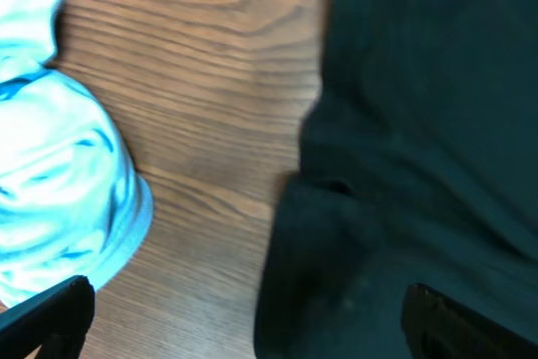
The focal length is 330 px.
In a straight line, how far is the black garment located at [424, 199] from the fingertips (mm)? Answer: 150 mm
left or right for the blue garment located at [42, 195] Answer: left
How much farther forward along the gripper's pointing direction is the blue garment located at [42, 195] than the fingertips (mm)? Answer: 109 mm
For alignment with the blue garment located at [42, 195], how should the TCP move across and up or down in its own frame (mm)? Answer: 132 mm left; 27 mm down
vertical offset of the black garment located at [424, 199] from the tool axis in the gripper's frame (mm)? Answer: 25 mm down
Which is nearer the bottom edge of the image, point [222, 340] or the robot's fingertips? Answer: point [222, 340]
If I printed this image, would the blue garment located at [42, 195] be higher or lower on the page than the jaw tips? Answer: higher
